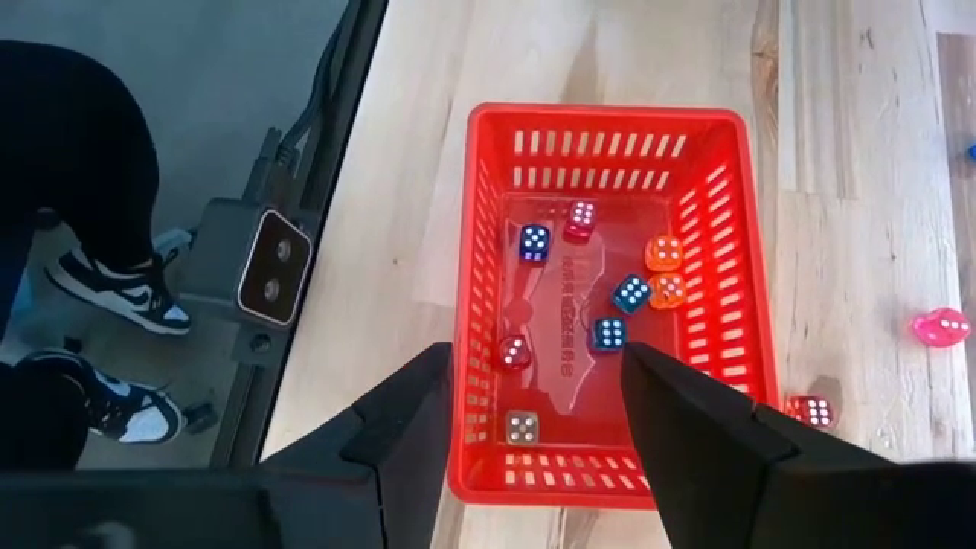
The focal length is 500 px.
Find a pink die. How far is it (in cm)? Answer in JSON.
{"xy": [943, 324], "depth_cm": 22.4}
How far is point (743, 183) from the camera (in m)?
0.196
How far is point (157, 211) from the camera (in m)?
1.127
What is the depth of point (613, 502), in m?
0.164
